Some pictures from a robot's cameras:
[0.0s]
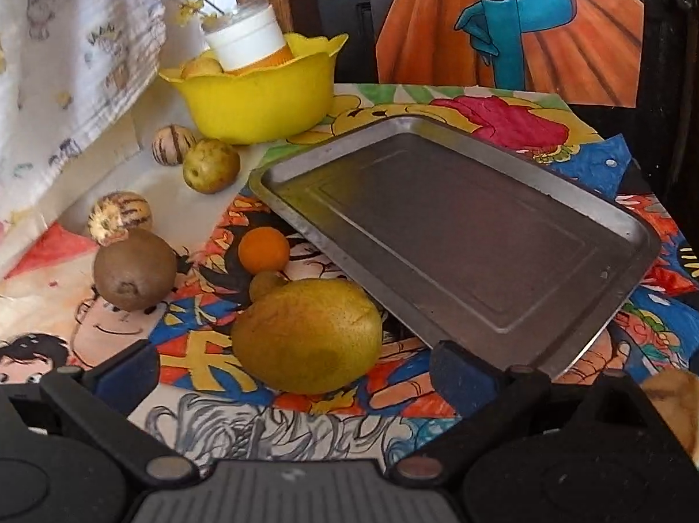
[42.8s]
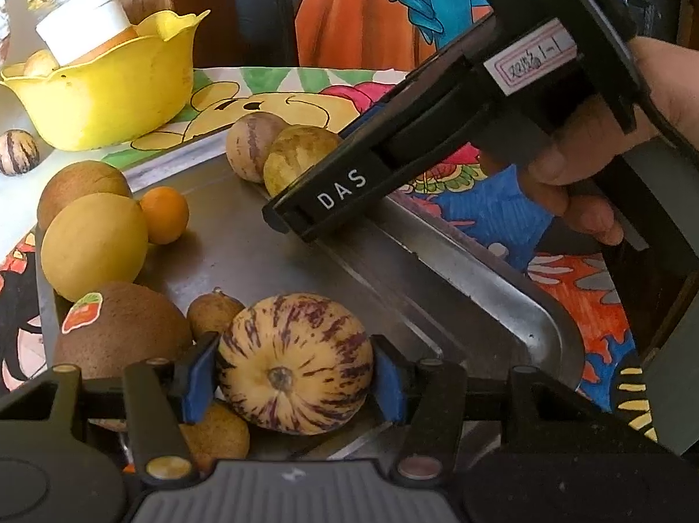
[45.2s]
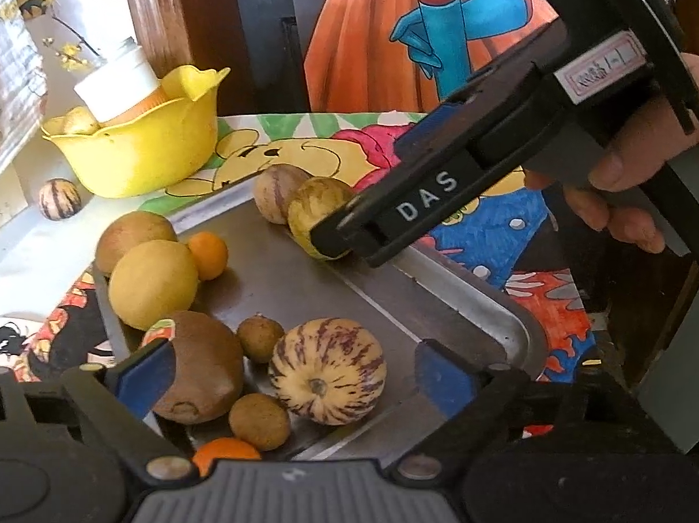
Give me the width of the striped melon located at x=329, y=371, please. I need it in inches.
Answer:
2.0 inches
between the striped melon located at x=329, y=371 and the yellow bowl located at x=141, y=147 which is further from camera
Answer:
the yellow bowl
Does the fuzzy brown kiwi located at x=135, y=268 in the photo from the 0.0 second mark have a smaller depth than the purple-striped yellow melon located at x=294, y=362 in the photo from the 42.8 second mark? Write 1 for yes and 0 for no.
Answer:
0
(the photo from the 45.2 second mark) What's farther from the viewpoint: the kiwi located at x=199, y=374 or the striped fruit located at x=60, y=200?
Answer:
the striped fruit
